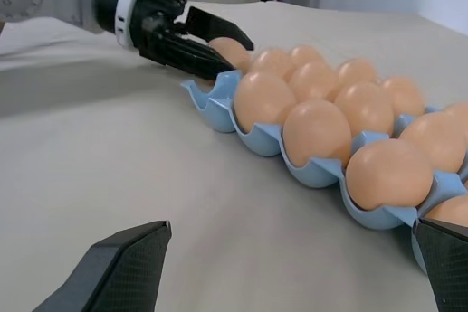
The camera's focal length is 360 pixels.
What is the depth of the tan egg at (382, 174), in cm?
19.0
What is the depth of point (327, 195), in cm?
23.2
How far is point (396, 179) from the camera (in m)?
0.180
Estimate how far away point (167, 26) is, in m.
0.313
